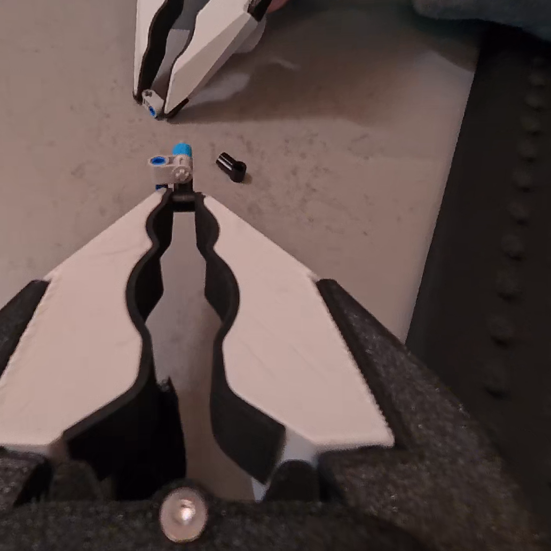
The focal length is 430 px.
What's nearer the camera in this picture, the spot at pixel (211, 201) or the spot at pixel (505, 226)?
Answer:
spot at pixel (211, 201)
Say the depth of the spot at pixel (458, 274). Use cm. Number only.
Answer:
20.5
Please tell me the depth of the spot at pixel (329, 431) as seen from the camera. Use cm. Number only.
Answer:
7.0
What's the distance from my viewpoint to the spot at pixel (186, 472), in cm? Number only.
Answer:
15.5
Along the viewing direction, how far away is the spot at pixel (403, 411), in cm? Number only.
Answer:
7.5
I need the actual distance from the spot at pixel (329, 431) to the spot at pixel (211, 201), not the on-screen one. Use cm. Number only.
Answer:
7.4
Can you measure the spot at pixel (458, 274) to the spot at pixel (186, 472), in cm? Number only.
Answer:
13.8
